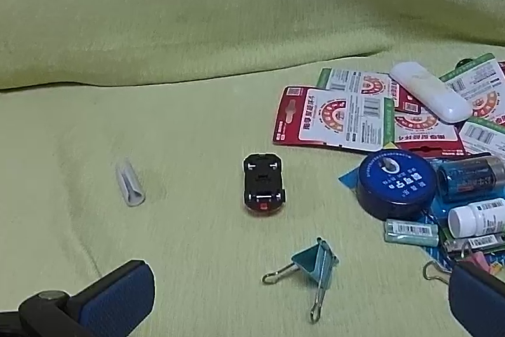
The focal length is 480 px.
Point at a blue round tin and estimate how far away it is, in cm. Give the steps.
Location: (396, 182)
Edges: (356, 185), (437, 185)
Size in pixels = 437 − 356 = 81 px
Physical size ≈ 6.5 cm
Distance from the camera = focal length × physical size / size in pixels = 480 × 6.5 / 81 = 38.5 cm
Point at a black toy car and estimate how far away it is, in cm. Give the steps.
Location: (263, 182)
Edges: (243, 184), (283, 184)
Size in pixels = 283 − 243 = 40 px
Physical size ≈ 3.1 cm
Distance from the camera = focal length × physical size / size in pixels = 480 × 3.1 / 40 = 37.2 cm
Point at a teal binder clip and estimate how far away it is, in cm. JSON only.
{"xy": [312, 264], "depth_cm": 29.5}
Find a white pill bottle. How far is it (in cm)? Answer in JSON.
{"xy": [480, 216], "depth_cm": 33.7}
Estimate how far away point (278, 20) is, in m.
0.540
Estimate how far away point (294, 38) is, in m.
0.558
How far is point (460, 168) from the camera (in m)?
0.374
